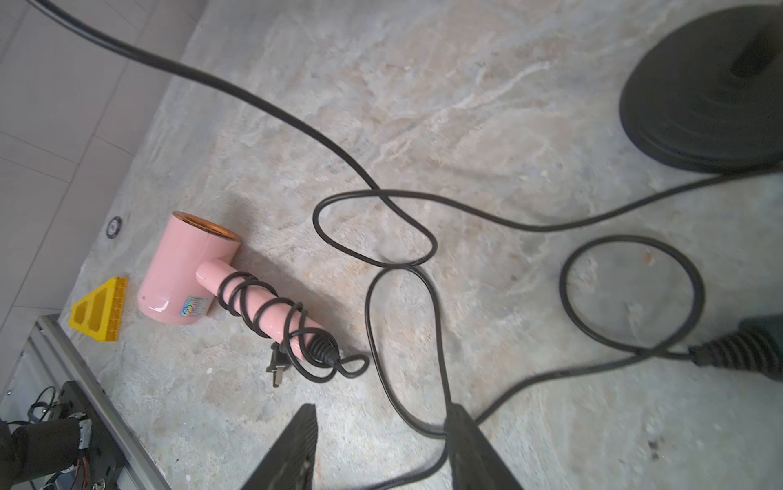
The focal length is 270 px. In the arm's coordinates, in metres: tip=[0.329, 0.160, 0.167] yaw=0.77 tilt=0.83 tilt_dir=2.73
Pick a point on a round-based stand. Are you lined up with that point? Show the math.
Round-based stand: at (702, 92)
Where the gripper would land, going straight down: (450, 377)
Gap right in the image: about 0.188 m
Gap up in the image: about 0.184 m
Image right, in the arm's axes = (cos(yaw), sin(yaw)) = (cos(0.77), sin(0.77)) = (0.718, 0.696)
Image up, in the arm's axes = (-sin(yaw), cos(yaw)) = (-0.696, 0.718)
Move = gap right * image right + gap up * image up = 0.188 * (0.718, 0.696) + 0.184 * (-0.696, 0.718) = (0.007, 0.263) m
Target = tip + move = (0.329, 0.160) + (0.007, 0.263) = (0.336, 0.423) m
Length of the move = sqrt(0.007^2 + 0.263^2) = 0.263 m
Lined up (within 0.02 m)? 0.263 >= 0.02, so no
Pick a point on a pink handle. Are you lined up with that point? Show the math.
Pink handle: at (213, 271)
Where the gripper would land, going straight down: (450, 377)
Gap right in the image: about -0.248 m
Gap up in the image: about 0.096 m
Image right, in the arm's axes = (cos(yaw), sin(yaw)) = (cos(0.77), sin(0.77)) = (0.718, 0.696)
Image up, in the arm's axes = (-sin(yaw), cos(yaw)) = (-0.696, 0.718)
Move = gap right * image right + gap up * image up = -0.248 * (0.718, 0.696) + 0.096 * (-0.696, 0.718) = (-0.245, -0.104) m
Target = tip + move = (0.329, 0.160) + (-0.245, -0.104) = (0.084, 0.056) m
Length of the move = sqrt((-0.245)^2 + (-0.104)^2) = 0.266 m
Lined up (within 0.02 m)? 0.266 >= 0.02, so no
